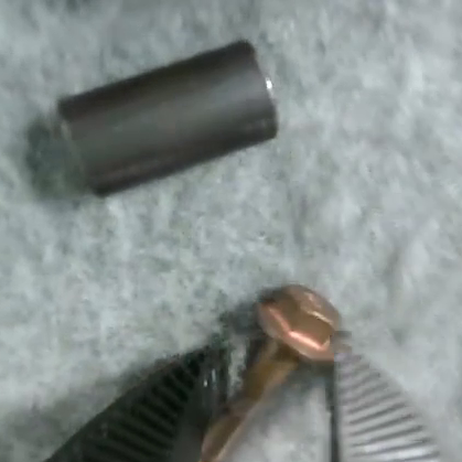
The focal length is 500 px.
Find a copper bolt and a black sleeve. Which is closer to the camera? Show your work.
Copper bolt: pixel (296, 322), depth ≈ 10.6 cm
Black sleeve: pixel (170, 116), depth ≈ 8.6 cm
Depths: 8.6 < 10.6
Answer: black sleeve
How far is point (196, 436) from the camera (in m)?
0.108
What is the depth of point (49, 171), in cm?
8.8
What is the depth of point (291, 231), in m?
0.102
